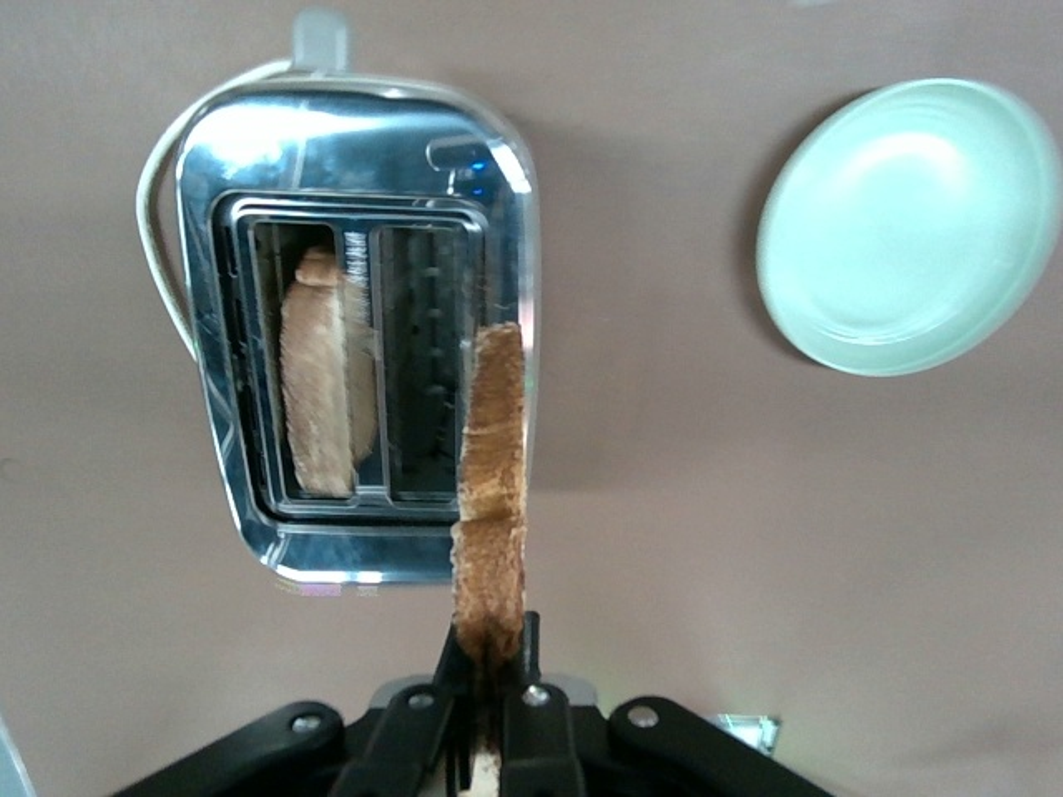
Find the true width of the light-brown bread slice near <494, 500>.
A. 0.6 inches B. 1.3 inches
A
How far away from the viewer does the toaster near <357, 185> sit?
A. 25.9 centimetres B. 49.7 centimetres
A
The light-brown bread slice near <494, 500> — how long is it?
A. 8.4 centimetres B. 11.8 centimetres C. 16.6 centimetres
A
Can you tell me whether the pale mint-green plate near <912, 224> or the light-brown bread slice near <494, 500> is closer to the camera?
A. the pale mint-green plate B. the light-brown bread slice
B
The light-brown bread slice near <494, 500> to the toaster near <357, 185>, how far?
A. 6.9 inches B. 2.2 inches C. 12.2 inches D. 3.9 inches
A
